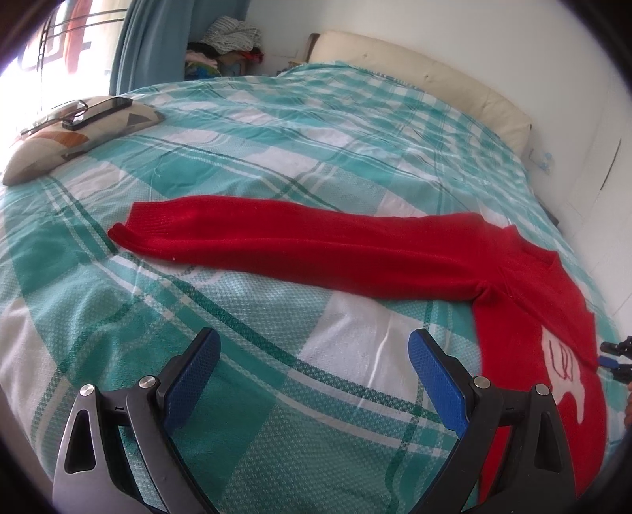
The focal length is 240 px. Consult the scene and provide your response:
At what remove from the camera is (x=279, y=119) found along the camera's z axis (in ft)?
1.433

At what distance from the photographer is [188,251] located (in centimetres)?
15.2

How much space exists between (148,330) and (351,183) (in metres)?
0.265

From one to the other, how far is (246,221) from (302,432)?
15.9 cm

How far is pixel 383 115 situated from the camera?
0.847m

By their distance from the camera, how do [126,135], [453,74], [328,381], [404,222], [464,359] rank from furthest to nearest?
[453,74] > [126,135] > [404,222] > [464,359] > [328,381]

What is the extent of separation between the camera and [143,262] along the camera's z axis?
14.1 cm

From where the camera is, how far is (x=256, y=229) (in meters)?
0.191

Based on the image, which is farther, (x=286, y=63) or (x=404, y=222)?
(x=286, y=63)

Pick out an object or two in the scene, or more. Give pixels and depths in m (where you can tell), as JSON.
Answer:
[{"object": "headboard", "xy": [427, 75], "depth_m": 1.089}, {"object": "teal checked bed sheet", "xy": [316, 131], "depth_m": 0.412}, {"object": "patterned cushion", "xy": [79, 138]}, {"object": "small red sweater", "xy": [514, 285], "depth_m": 0.212}]

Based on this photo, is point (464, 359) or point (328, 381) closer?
point (328, 381)

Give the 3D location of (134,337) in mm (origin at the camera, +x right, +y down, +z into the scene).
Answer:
(-91, 38, 95)

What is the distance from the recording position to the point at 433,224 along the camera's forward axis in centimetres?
26.3

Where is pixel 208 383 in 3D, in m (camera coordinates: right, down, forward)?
(-0.050, 0.058, 0.099)

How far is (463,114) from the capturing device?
105.9cm

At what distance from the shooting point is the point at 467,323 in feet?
0.596

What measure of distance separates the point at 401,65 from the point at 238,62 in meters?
1.306

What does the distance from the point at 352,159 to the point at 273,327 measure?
0.299m
